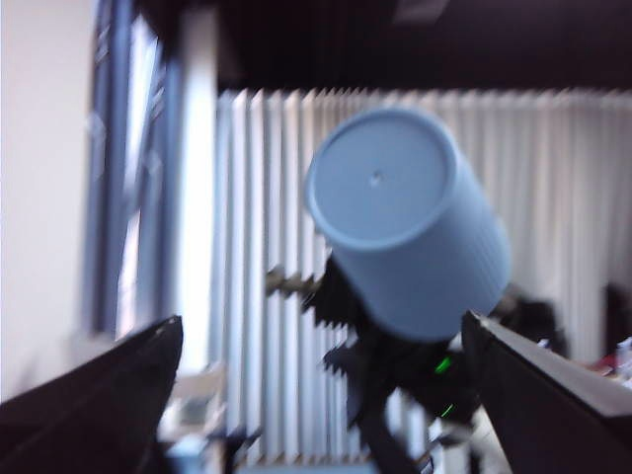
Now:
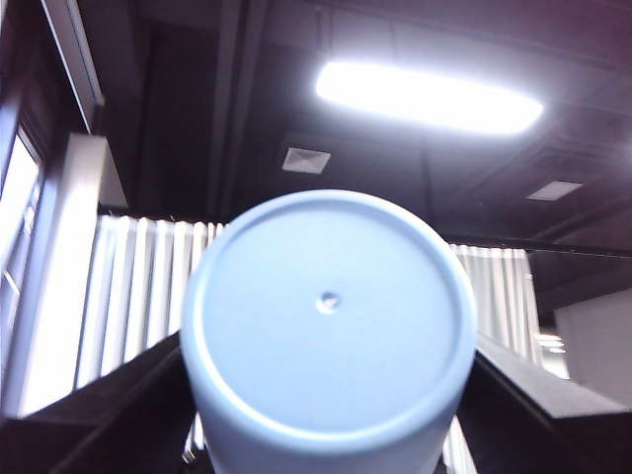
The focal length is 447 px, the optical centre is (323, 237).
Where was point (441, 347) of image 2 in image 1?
moved
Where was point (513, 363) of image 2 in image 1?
moved
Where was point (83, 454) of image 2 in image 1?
on the gripper
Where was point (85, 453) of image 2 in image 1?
on the gripper
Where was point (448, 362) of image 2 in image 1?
moved
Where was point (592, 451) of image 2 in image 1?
on the gripper
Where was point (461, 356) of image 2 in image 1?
moved
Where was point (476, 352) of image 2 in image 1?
moved
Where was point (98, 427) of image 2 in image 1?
on the gripper
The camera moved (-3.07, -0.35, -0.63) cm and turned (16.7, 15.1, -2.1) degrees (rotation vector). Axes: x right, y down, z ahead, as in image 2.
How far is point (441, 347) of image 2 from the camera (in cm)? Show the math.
In image 1: it moved, so can't triangulate
Depth by eye: about 8.8 cm
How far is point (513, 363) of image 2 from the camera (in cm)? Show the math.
In image 1: it moved, so can't triangulate
Depth by eye: about 9.8 cm
